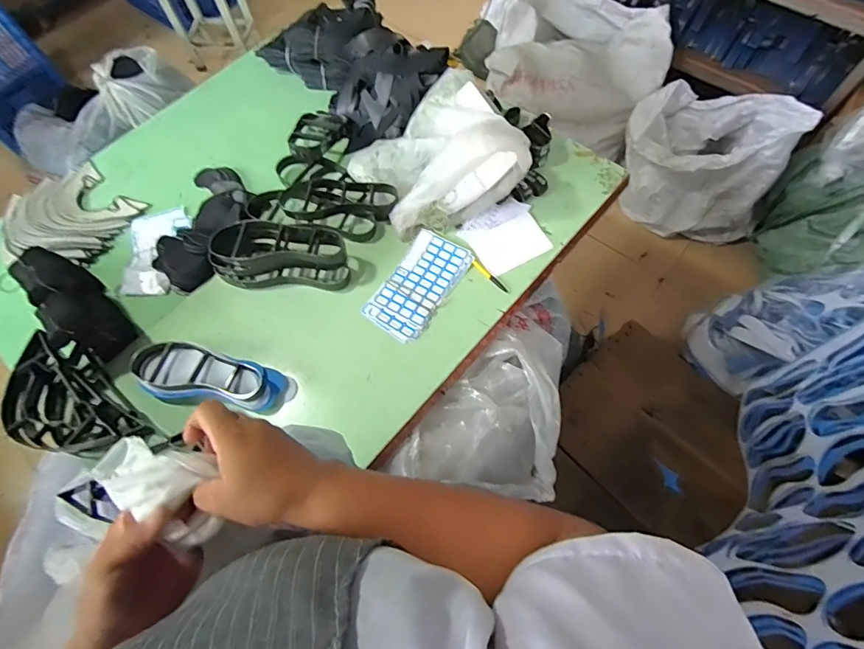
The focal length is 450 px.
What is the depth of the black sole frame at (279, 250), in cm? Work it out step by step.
Edges: (208, 253), (347, 256)
Real span ≈ 28.2 cm
Apparent span = √((347 - 208)² + (256 - 253)²) = 139 px
Depth = focal length × real span / apparent span = 450 × 28.2 / 139 = 91.3 cm
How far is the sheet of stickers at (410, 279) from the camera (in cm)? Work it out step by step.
Edges: (450, 241), (384, 330)
Real span ≈ 23.1 cm
Apparent span = √((450 - 384)² + (330 - 241)²) = 111 px
Depth = focal length × real span / apparent span = 450 × 23.1 / 111 = 93.6 cm
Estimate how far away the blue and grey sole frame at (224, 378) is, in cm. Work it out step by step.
Edges: (130, 368), (296, 387)
Real span ≈ 31.0 cm
Apparent span = √((296 - 130)² + (387 - 368)²) = 167 px
Depth = focal length × real span / apparent span = 450 × 31.0 / 167 = 83.5 cm
